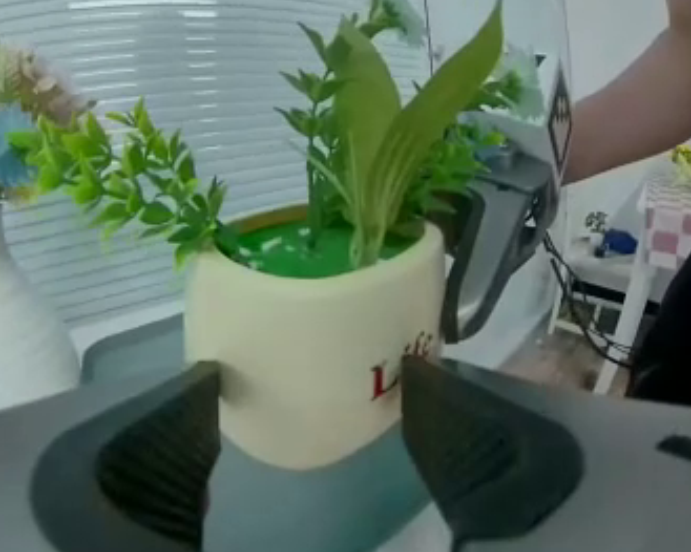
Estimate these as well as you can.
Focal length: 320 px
Question: Find a pot. Give the pixel, then the depth in centimetres. Format: JSON
Answer: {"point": [311, 343], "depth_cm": 7}

Question: I'd like to know which is nearer the camera: pixel (229, 152) or pixel (156, 89). Format: JSON
Answer: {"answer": "pixel (156, 89)"}

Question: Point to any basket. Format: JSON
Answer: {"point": null}

